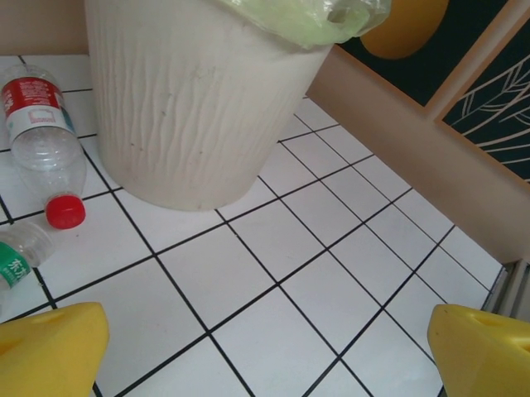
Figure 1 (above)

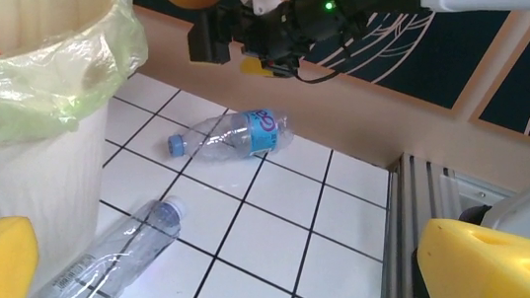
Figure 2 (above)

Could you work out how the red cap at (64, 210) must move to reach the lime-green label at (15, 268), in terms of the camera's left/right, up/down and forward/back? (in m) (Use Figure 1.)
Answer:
left by 0.013 metres / down by 0.044 metres / back by 0.044 metres
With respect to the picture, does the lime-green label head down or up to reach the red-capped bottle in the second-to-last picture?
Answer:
up
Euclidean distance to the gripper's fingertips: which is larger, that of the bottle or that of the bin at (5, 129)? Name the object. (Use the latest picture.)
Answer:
the bottle
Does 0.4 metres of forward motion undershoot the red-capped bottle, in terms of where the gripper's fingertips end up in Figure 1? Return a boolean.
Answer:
false
